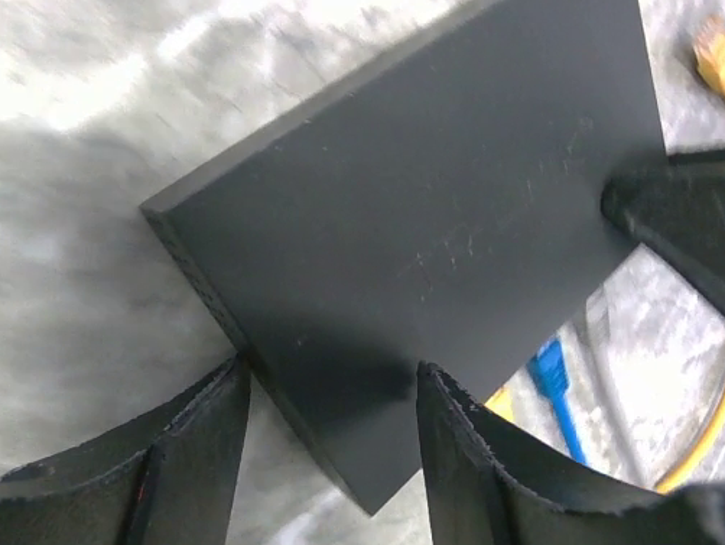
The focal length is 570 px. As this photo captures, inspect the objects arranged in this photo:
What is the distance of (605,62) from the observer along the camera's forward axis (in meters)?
0.18

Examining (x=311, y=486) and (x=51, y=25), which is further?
(x=311, y=486)

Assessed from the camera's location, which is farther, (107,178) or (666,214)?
(666,214)

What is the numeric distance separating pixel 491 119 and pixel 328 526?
0.13 meters

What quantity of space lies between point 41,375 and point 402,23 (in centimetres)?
13.2

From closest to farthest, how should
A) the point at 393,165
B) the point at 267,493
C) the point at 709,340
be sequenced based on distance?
the point at 393,165 → the point at 267,493 → the point at 709,340

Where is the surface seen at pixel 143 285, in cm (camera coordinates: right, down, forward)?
(-5.3, 0.3, 13.5)

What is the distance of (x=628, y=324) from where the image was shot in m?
0.25

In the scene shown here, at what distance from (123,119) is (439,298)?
3.52 inches

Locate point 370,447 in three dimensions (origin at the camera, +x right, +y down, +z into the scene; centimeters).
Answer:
(0.2, 4.7, 15.0)

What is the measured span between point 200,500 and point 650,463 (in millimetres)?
261

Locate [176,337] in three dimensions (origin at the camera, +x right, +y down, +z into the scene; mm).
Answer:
(-47, 16, 141)

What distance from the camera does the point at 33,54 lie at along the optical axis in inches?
4.59

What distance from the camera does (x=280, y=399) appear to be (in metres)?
0.14

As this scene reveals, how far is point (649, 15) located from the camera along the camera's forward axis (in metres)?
0.23

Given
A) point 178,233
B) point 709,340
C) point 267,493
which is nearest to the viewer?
point 178,233

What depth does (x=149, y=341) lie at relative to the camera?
137mm

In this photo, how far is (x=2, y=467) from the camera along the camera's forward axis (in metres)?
0.12

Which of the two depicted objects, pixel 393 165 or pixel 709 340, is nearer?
pixel 393 165

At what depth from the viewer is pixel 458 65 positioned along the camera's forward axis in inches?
5.78

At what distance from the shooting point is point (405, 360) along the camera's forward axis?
0.496 ft

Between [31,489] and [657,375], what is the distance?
11.06 inches
